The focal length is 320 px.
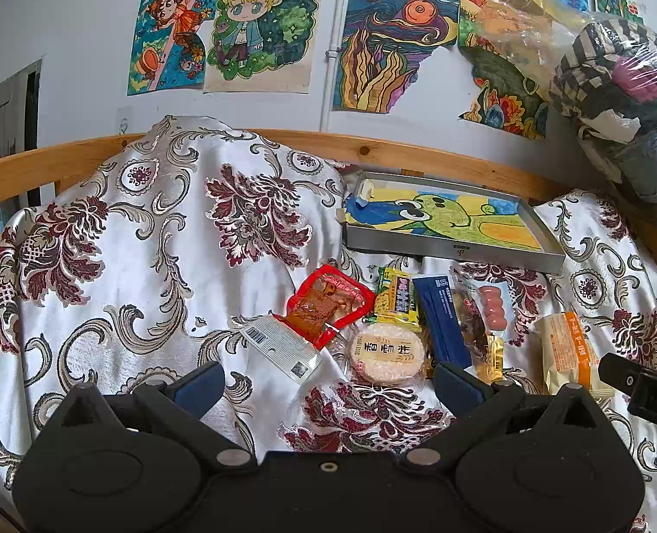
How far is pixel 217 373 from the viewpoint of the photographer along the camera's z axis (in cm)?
12.3

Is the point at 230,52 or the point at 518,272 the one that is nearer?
the point at 518,272

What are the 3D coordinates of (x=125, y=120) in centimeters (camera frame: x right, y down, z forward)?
(-55.3, -41.1, 69.4)

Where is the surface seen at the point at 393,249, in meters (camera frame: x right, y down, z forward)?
(0.094, -0.025, 0.462)

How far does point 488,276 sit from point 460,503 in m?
0.429

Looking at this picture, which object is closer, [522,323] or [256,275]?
[256,275]

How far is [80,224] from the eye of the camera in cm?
27.6

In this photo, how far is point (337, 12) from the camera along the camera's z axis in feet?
1.868

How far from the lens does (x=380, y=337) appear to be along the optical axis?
0.314 meters

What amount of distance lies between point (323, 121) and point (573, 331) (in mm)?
628

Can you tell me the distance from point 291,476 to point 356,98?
0.732m

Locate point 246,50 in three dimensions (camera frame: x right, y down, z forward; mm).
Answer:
(-190, -509, 619)

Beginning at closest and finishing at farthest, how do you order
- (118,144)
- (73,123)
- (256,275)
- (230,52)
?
(256,275), (118,144), (230,52), (73,123)

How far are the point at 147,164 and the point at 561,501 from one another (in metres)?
0.508

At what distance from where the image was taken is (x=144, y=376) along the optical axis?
0.219m

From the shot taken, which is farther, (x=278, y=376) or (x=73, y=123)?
(x=73, y=123)

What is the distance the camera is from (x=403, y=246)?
1.498ft

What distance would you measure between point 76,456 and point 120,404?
0.034 metres

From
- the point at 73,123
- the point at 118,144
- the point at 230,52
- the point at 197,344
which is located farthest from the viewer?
the point at 73,123

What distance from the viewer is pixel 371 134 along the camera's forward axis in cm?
68.1

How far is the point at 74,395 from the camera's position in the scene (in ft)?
0.229

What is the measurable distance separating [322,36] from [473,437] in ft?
2.550

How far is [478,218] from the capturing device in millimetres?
564
